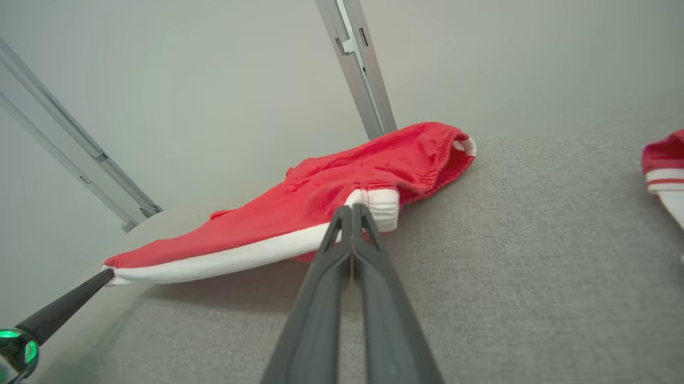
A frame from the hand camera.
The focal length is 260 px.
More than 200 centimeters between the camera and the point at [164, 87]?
No.

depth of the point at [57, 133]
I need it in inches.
34.4 inches.

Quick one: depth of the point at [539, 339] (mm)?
130 millimeters.

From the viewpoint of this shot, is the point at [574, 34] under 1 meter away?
Yes.

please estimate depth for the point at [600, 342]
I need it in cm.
11.9 centimeters.

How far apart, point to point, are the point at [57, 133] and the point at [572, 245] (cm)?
136.9 centimeters.

